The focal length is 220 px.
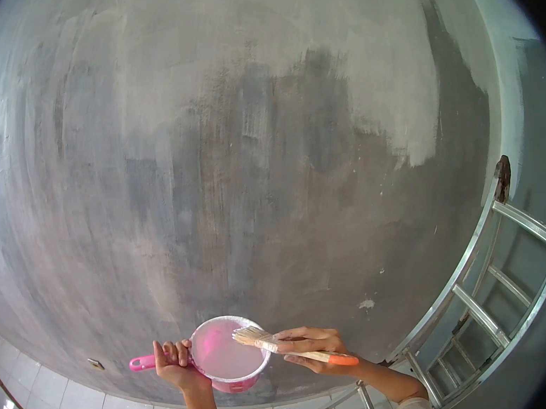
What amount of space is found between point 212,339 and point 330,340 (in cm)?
24.1

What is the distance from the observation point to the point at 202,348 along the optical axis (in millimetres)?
341

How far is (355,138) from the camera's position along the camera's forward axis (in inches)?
18.47

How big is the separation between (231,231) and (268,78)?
13.55 inches

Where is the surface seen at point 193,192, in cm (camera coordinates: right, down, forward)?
(-16.7, -2.7, 43.4)

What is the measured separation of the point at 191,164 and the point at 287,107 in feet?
0.749

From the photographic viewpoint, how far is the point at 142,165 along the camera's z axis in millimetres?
391

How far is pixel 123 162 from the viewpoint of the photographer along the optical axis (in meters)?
0.378

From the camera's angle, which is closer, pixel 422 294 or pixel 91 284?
pixel 91 284

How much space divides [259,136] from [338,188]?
0.744 feet

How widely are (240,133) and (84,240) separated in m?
0.491

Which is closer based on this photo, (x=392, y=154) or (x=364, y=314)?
(x=392, y=154)

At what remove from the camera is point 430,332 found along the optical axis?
107.5 centimetres

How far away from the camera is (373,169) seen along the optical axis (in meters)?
0.507

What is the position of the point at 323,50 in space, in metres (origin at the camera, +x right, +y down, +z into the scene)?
(0.119, -0.339, 0.381)

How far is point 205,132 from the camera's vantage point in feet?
1.305

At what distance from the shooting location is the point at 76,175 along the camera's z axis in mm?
351

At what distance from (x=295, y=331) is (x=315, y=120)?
40.5cm

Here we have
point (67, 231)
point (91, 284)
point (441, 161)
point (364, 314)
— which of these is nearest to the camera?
point (67, 231)

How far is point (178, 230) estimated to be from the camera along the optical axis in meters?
0.456

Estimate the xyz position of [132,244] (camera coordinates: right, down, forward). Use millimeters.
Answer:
(-341, 98, 442)

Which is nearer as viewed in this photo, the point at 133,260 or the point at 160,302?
the point at 133,260

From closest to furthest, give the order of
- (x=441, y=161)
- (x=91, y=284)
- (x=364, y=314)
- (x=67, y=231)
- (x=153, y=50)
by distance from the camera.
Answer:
(x=153, y=50) < (x=67, y=231) < (x=91, y=284) < (x=441, y=161) < (x=364, y=314)
